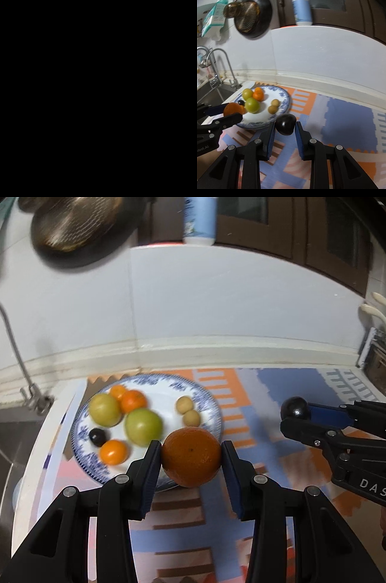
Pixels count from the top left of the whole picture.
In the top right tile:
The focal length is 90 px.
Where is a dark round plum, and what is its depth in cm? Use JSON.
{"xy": [286, 126], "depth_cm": 11.1}
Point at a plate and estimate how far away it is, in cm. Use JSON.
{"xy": [286, 96], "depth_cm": 30.9}
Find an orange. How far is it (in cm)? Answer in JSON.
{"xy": [233, 109], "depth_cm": 14.2}
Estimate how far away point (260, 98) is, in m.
0.300
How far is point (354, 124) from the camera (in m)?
0.196
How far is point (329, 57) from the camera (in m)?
0.250
